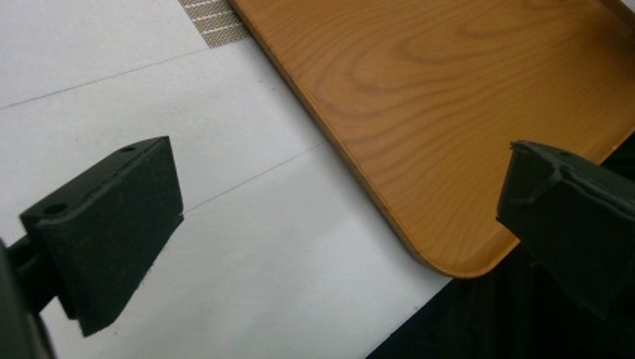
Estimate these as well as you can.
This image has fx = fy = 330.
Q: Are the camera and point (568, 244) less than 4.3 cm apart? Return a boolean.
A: False
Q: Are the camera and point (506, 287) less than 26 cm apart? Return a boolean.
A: True
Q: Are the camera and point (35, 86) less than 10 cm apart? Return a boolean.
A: False
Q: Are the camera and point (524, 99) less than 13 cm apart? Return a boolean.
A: False
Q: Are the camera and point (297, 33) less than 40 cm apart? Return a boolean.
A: True
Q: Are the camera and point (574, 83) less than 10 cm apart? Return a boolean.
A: False
